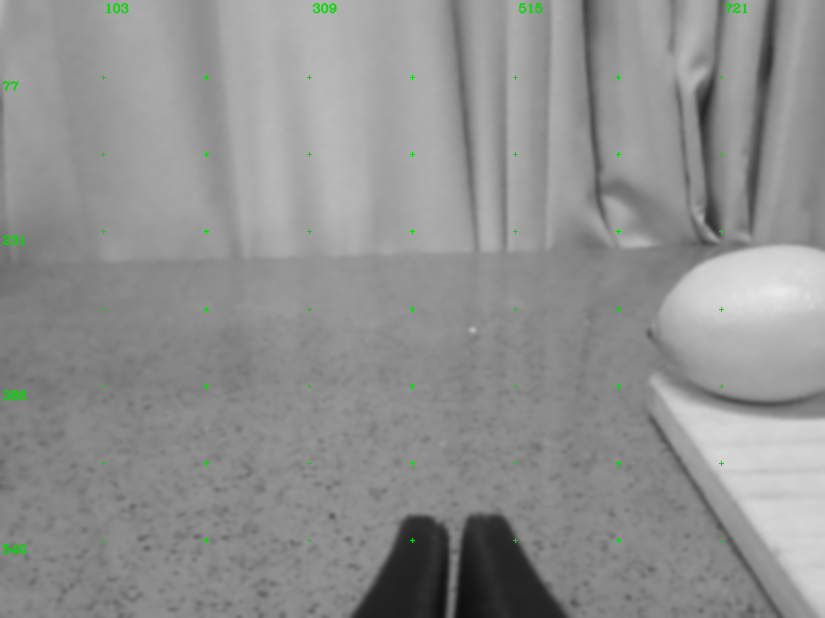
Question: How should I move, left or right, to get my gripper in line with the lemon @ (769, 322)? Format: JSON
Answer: {"result": "right"}

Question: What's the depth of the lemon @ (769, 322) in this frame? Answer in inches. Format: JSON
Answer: {"result_in": 13.5}

